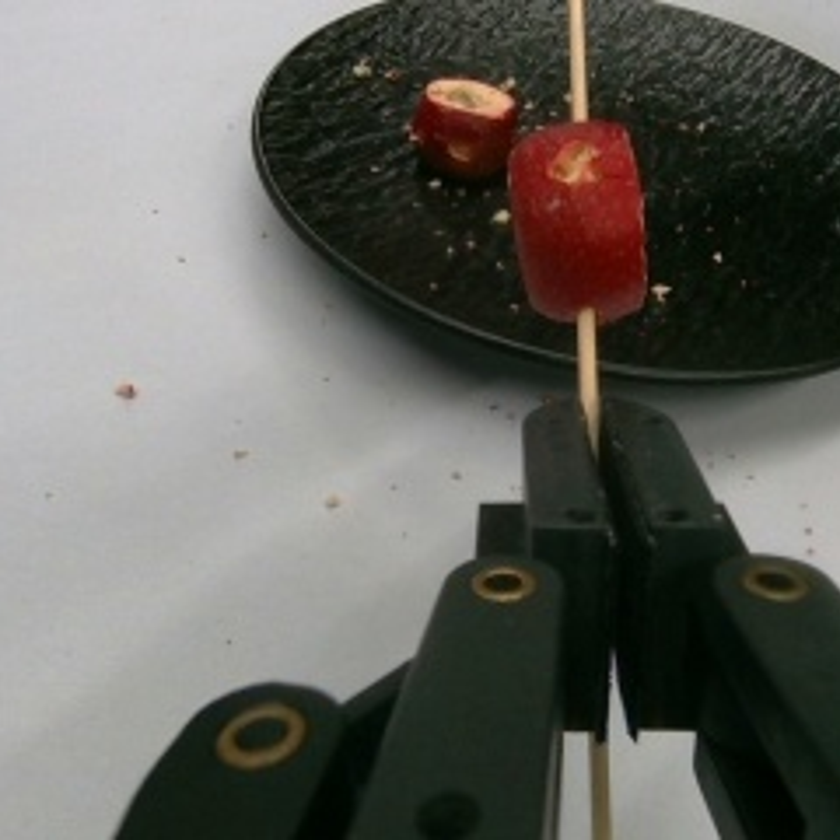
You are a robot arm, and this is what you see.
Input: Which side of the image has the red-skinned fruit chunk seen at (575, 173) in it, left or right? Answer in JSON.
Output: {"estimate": "right"}
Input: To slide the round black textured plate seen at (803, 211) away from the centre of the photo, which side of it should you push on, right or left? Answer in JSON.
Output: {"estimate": "left"}
